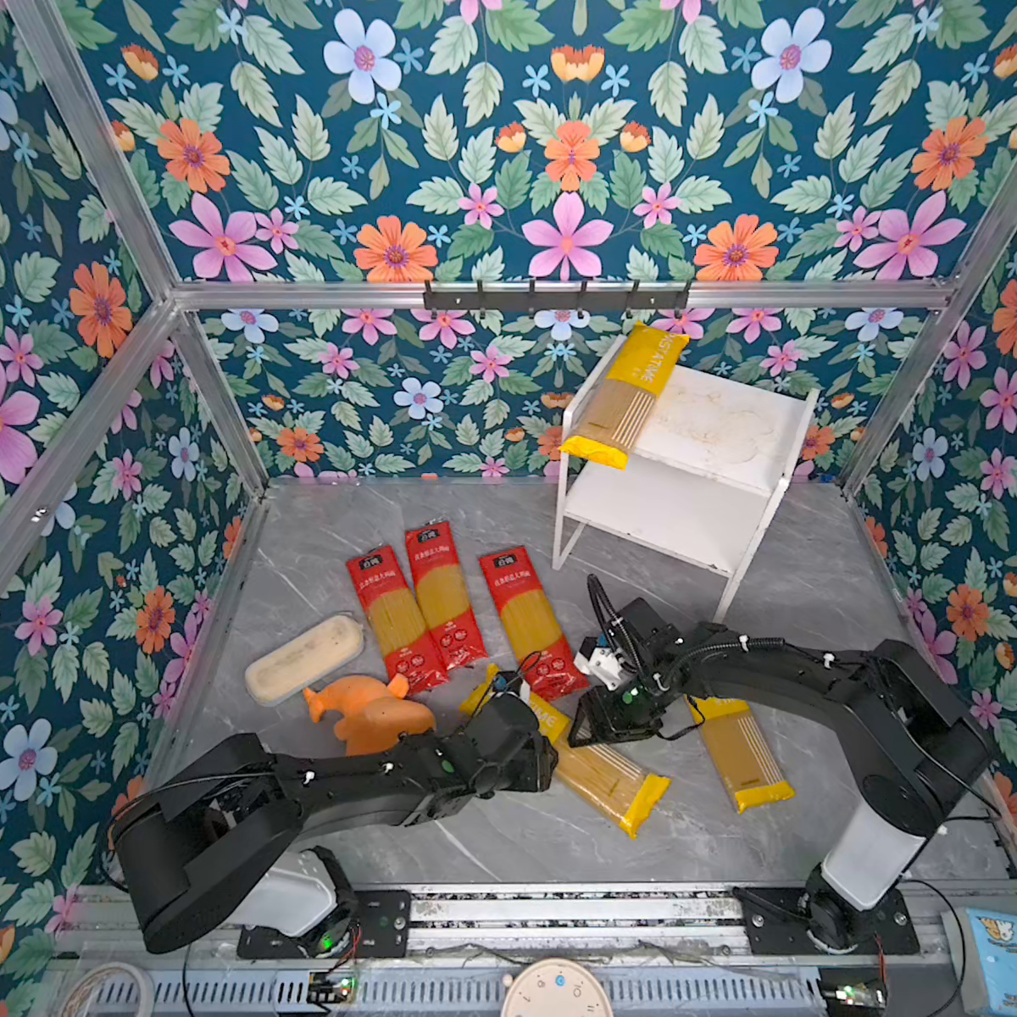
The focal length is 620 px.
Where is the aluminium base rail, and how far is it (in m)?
(499, 909), 0.770 m
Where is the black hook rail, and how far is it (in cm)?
(584, 301), 94.2 cm
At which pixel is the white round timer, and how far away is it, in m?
(557, 986), 0.696 m
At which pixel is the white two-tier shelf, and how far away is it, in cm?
(712, 458), 80.0 cm
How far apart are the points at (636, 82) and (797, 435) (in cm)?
46.8
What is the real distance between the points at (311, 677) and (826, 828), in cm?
76.0
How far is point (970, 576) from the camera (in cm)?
95.4
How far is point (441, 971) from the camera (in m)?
0.730
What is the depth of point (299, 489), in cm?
124.2
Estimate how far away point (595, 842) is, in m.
0.821
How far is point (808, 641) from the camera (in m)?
1.010
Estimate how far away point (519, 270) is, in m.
0.935
